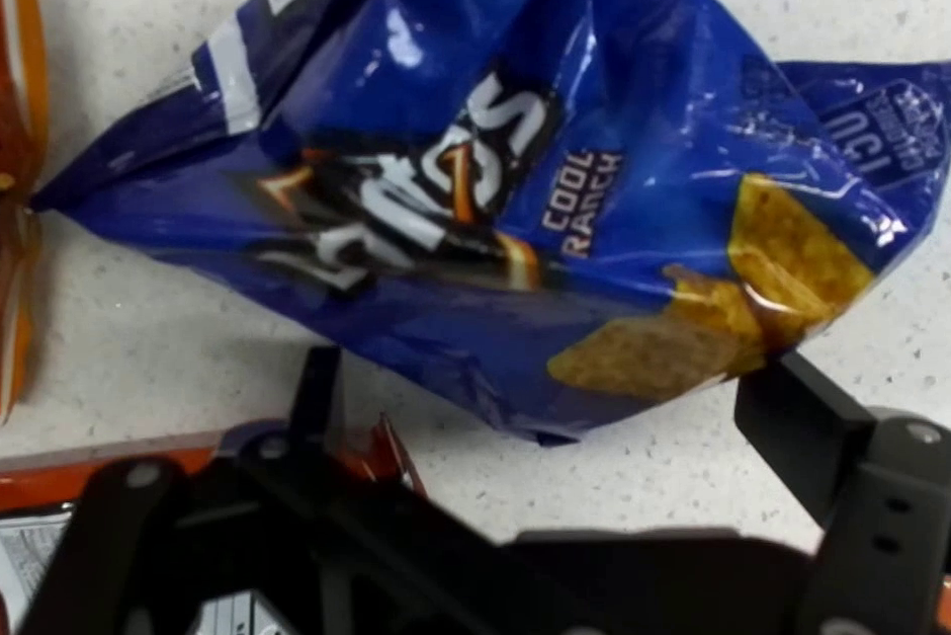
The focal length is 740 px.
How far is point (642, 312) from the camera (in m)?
0.112
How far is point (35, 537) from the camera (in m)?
0.191
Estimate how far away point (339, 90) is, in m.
0.120
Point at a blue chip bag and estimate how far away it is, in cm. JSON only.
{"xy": [483, 153], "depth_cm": 12.3}
